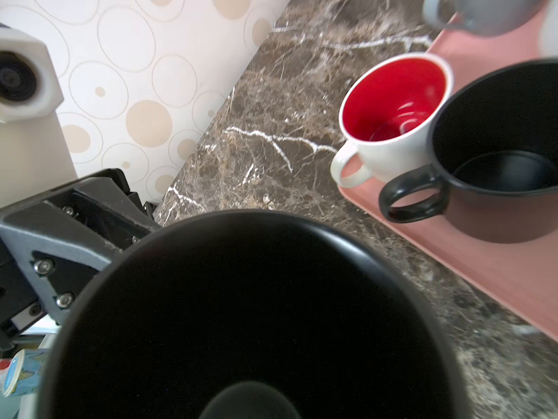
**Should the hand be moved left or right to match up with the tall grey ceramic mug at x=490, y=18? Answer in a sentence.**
Relative to my fingers, the tall grey ceramic mug at x=490, y=18 is on my right.

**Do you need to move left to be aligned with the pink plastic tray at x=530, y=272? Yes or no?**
no

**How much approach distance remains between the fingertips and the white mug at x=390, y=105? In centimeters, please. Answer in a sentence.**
The remaining forward travel before the fingers are even with the white mug at x=390, y=105 is 19.3 centimeters.

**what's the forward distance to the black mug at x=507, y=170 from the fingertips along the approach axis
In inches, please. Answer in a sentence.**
The forward distance from the fingertips along the approach axis to the black mug at x=507, y=170 is 4.8 inches.

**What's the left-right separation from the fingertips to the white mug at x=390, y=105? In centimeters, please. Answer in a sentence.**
The left/right gap between the gripper fingers and the white mug at x=390, y=105 measures 14.4 centimeters to the right.

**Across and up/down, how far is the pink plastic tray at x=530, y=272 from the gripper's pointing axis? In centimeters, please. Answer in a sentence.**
The sideways and vertical offset from the gripper's axis to the pink plastic tray at x=530, y=272 is 20.7 centimeters to the right and 3.0 centimeters down.

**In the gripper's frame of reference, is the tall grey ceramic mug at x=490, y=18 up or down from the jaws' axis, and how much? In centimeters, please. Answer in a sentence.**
For the arm to point straight at the tall grey ceramic mug at x=490, y=18, its up/down shift in the tool frame is 13.7 centimeters up.

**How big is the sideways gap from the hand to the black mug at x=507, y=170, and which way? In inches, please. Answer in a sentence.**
Lining my fingers up with the black mug at x=507, y=170 takes a sideways move of 8.4 inches to the right.

